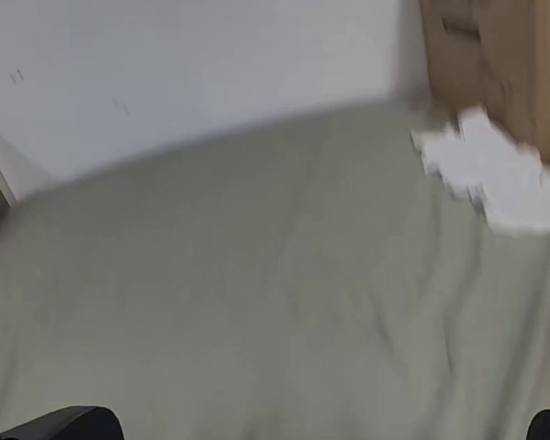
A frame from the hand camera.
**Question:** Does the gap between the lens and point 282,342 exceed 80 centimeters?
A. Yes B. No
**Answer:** B

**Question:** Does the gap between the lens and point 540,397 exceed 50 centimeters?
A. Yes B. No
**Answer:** B

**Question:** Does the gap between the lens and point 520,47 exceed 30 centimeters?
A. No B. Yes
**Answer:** B

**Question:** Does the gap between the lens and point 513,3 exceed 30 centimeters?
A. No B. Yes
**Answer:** B

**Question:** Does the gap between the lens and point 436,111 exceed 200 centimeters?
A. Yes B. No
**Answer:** B

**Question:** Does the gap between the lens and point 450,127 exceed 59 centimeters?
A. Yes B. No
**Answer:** A

